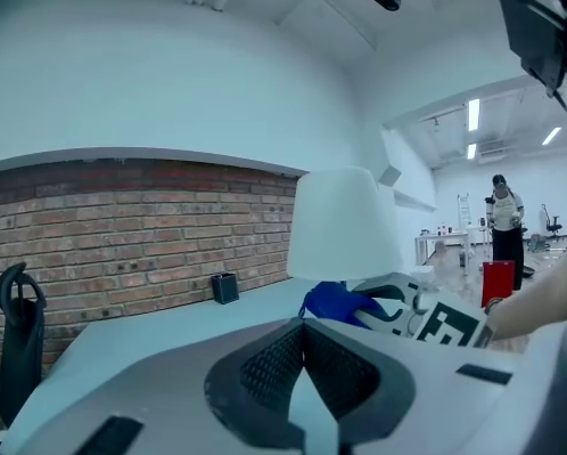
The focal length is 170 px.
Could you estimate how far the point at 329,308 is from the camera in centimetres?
24.1

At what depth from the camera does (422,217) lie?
3299mm

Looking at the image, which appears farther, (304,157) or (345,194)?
(304,157)

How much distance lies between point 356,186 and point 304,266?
148 millimetres

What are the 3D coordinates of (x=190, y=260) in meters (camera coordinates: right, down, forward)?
(-0.440, 0.152, 0.765)

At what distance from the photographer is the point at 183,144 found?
67.2 cm

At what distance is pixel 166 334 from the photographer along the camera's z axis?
1.493ft

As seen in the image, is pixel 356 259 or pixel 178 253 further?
pixel 178 253

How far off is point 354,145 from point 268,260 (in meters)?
1.353

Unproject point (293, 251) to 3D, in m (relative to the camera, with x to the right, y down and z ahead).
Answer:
(0.016, 0.040, 0.282)

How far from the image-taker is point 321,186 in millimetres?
260

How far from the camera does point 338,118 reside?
140.5cm

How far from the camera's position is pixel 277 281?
1.013m

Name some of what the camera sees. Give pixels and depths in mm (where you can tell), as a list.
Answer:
- cloth (337, 302): 238 mm
- shade (343, 225): 239 mm
- person (504, 225)

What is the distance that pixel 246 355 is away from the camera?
6.5cm

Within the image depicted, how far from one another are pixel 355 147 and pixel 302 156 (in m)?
0.793

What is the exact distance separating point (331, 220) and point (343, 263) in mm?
65

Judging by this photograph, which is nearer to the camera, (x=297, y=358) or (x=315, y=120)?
(x=297, y=358)
